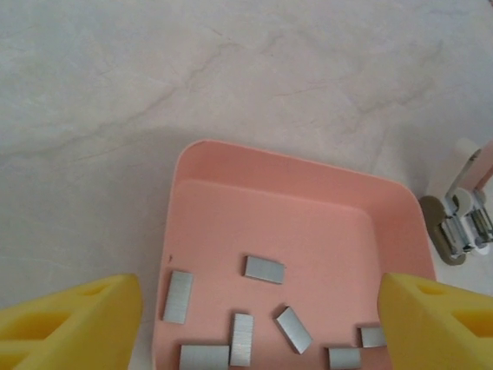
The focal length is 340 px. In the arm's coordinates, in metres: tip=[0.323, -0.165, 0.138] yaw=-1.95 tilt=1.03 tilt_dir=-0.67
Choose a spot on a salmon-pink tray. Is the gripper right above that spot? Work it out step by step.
Salmon-pink tray: at (279, 166)
Spot straight below the gripper: (167, 321)
Gap right in the image ≈ 0.054 m
Gap up in the image ≈ 0.091 m
Image right, in the arm's axes = (cos(yaw), sin(yaw)) = (cos(-1.95), sin(-1.95)) = (-0.370, -0.929)
Image up, in the arm's axes = (-sin(yaw), cos(yaw)) = (0.929, -0.370)
Move = gap right * image right + gap up * image up = 0.054 * (-0.370, -0.929) + 0.091 * (0.929, -0.370) = (0.065, -0.084) m
Target = tip + move = (0.323, -0.165) + (0.065, -0.084) = (0.388, -0.249) m
Distance to move = sqrt(0.065^2 + (-0.084)^2) = 0.106 m
Lined up (within 0.02 m)? 0.106 >= 0.02, so no
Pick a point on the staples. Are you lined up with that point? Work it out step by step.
Staples: at (264, 270)
Spot straight below the gripper: (167, 321)
Gap right in the image ≈ 0.057 m
Gap up in the image ≈ 0.031 m
Image right, in the arm's axes = (cos(yaw), sin(yaw)) = (cos(-1.95), sin(-1.95)) = (-0.370, -0.929)
Image up, in the arm's axes = (-sin(yaw), cos(yaw)) = (0.929, -0.370)
Move = gap right * image right + gap up * image up = 0.057 * (-0.370, -0.929) + 0.031 * (0.929, -0.370) = (0.008, -0.064) m
Target = tip + move = (0.323, -0.165) + (0.008, -0.064) = (0.331, -0.229) m
Distance to move = sqrt(0.008^2 + (-0.064)^2) = 0.064 m
Lined up (within 0.02 m)? 0.064 >= 0.02, so no
